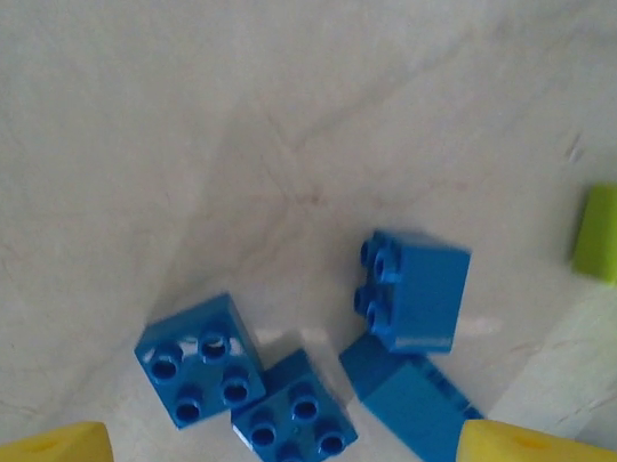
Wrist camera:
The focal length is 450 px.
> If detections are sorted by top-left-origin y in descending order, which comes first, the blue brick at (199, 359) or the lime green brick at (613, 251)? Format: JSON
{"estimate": "the blue brick"}
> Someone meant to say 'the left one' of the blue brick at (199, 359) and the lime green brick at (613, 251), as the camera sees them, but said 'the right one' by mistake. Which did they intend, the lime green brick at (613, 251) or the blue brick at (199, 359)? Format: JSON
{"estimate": "the blue brick"}
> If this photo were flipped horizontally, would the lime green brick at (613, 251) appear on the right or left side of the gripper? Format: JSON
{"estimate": "left"}
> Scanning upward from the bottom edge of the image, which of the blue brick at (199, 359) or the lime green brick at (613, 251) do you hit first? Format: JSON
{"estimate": "the blue brick"}
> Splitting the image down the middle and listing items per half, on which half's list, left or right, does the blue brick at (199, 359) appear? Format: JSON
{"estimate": "left"}
